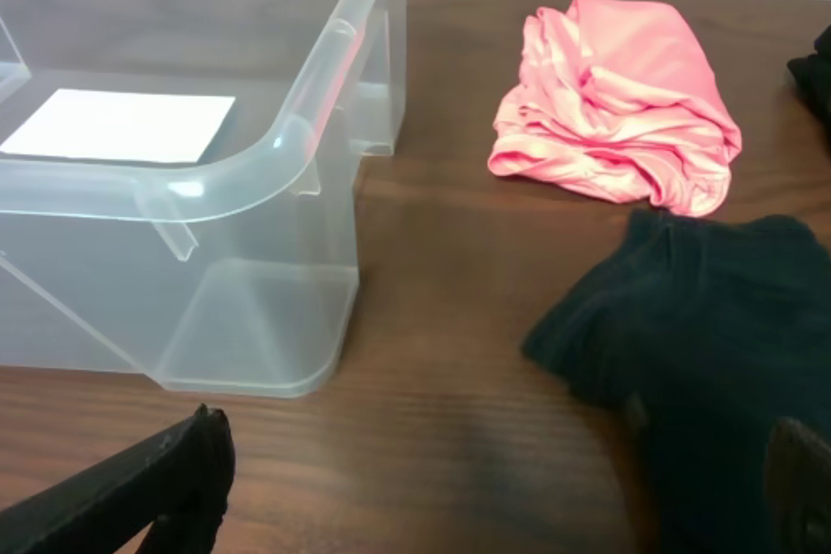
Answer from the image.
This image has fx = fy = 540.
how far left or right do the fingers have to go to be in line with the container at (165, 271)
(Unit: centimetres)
9.7 to the left
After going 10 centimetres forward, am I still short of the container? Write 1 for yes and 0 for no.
0
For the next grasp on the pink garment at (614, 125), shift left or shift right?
right
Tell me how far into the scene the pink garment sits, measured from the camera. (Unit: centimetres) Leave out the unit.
32.2
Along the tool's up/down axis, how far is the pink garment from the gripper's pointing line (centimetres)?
1.2 up
